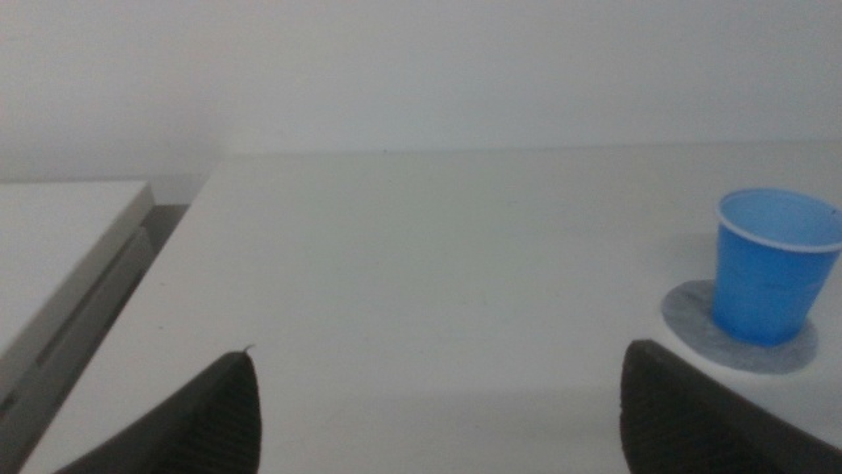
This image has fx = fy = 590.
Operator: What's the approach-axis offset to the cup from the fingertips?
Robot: 18.2 cm
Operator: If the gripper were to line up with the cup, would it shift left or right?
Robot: Right
